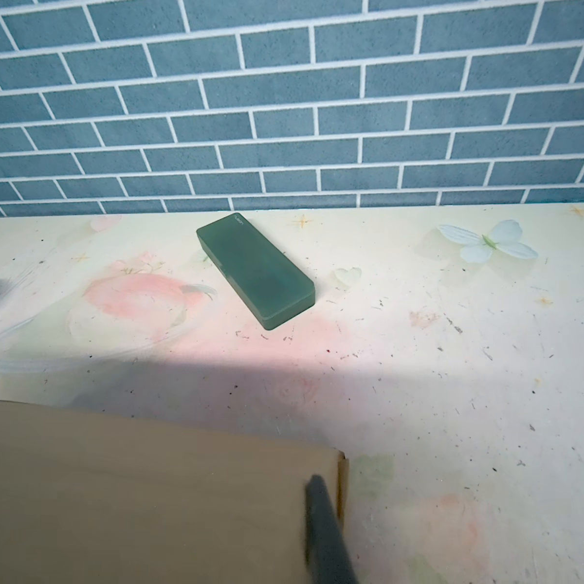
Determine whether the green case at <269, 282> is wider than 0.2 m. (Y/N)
N
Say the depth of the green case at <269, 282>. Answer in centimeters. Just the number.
37.1
